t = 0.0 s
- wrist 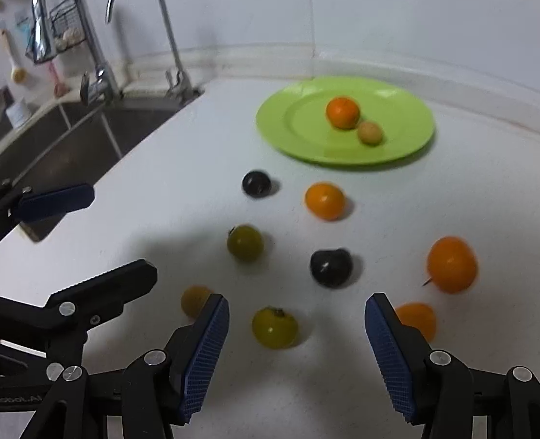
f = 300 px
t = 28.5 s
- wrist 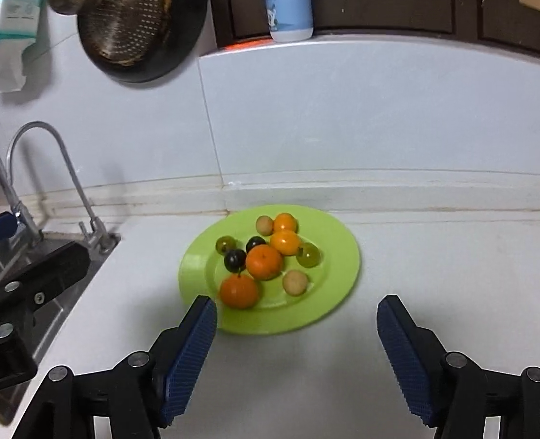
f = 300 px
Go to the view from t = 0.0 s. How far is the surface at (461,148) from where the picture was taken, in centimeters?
29.9

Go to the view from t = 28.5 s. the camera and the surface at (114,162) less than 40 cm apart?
No

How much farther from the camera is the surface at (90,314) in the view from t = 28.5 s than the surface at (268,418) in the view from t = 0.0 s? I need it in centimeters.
18.4

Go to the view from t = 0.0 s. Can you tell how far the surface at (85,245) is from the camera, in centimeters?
28.4

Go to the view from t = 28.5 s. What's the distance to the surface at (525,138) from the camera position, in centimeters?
32.1

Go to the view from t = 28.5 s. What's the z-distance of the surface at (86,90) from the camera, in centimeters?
41.4

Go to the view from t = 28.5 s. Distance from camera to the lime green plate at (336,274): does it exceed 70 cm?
No

